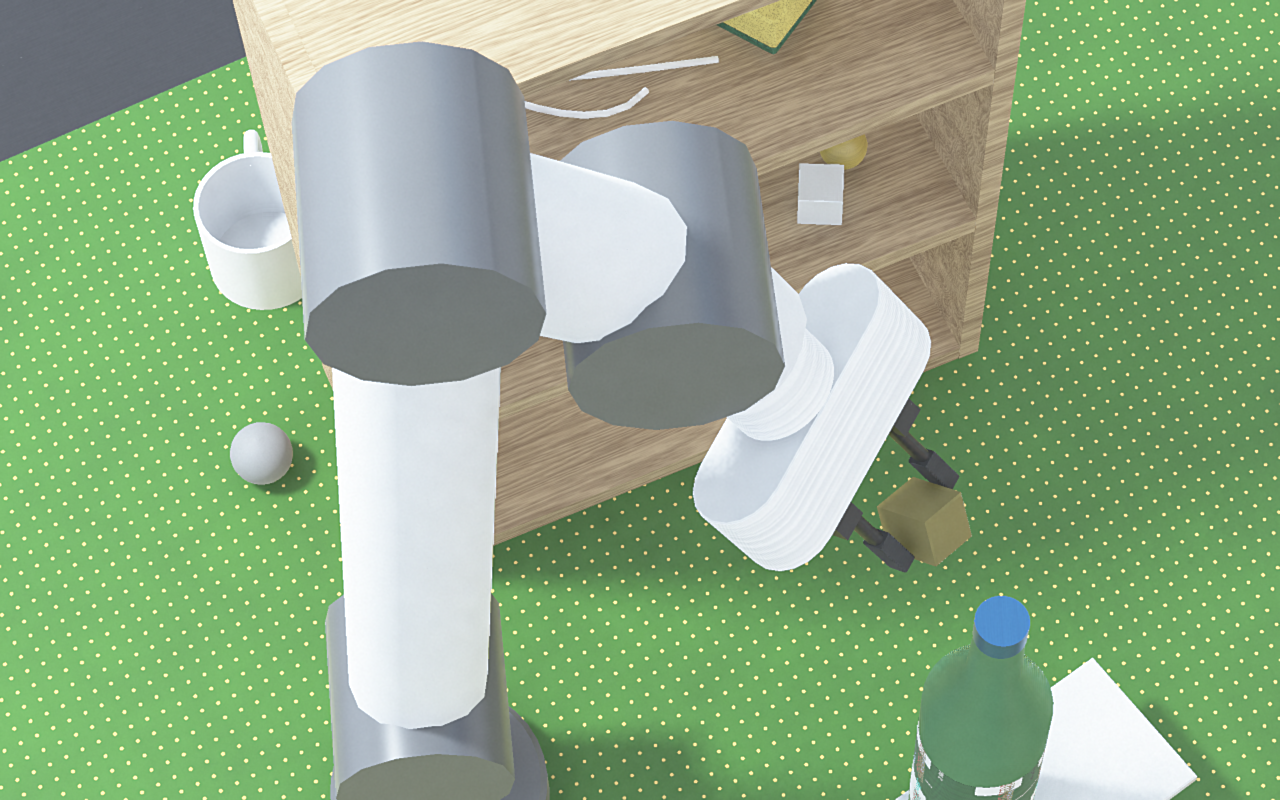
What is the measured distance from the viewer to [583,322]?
146.9 centimetres

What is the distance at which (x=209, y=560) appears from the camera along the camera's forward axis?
6.964 ft

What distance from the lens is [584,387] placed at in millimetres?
1528

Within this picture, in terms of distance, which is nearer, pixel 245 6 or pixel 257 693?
pixel 245 6

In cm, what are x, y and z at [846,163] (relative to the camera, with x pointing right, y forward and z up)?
(13.4, 201.8, 15.3)

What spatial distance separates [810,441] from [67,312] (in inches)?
30.98

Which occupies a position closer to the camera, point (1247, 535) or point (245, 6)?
point (245, 6)

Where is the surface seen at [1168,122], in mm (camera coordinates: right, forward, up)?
(385, 2268, 202)

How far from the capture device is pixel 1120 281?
7.237 ft

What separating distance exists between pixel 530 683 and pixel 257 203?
1.381 feet

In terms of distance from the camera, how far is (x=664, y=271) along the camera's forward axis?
1.488 m

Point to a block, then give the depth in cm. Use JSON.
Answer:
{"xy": [926, 520], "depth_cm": 171.0}

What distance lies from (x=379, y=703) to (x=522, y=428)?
1.273ft

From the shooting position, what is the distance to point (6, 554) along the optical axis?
212.9 cm

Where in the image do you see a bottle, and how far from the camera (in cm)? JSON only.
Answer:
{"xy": [984, 714], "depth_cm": 175.0}

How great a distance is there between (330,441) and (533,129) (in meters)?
0.392

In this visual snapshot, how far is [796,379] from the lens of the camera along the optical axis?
5.228ft

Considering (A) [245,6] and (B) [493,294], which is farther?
(A) [245,6]

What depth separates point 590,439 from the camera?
214.1cm
